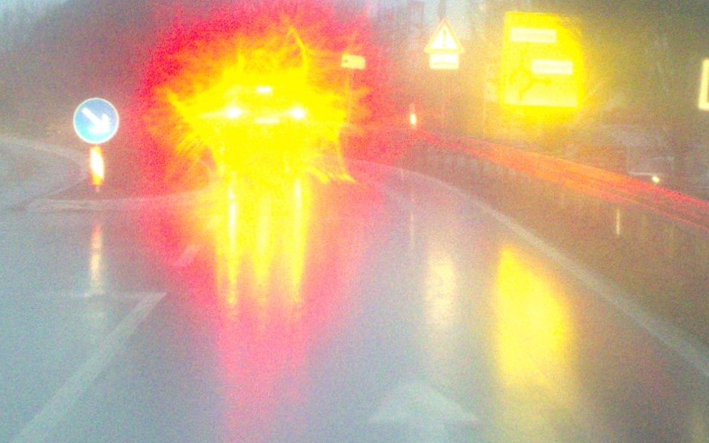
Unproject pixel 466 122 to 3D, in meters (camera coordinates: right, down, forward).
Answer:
(2.06, -1.82, 46.41)

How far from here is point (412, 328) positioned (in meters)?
53.6

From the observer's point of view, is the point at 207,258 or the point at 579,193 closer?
the point at 207,258

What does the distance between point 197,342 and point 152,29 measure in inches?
163

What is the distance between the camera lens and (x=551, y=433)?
1829 inches

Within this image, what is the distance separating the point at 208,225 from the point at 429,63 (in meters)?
20.6

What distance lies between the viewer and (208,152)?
3876 cm

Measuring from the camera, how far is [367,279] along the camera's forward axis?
64380mm

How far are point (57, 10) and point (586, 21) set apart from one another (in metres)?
15.5

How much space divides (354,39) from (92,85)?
1221 inches

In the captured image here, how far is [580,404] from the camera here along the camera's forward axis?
46.5 m

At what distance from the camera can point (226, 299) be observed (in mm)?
33538

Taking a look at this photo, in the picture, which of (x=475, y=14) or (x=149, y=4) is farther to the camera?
(x=475, y=14)

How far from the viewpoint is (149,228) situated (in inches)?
1309

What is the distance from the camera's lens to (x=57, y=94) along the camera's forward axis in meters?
33.2

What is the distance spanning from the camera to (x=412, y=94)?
2105 inches

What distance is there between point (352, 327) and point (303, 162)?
948 cm

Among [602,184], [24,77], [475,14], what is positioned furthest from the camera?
[475,14]

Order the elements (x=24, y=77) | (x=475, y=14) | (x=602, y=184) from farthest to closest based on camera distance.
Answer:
(x=475, y=14) > (x=602, y=184) > (x=24, y=77)

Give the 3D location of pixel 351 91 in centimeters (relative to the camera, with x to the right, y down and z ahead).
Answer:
(-8, -329, 6417)

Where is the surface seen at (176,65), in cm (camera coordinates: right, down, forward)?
(-272, -236, 3857)

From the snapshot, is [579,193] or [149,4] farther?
[579,193]

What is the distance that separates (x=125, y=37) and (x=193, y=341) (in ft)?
13.4
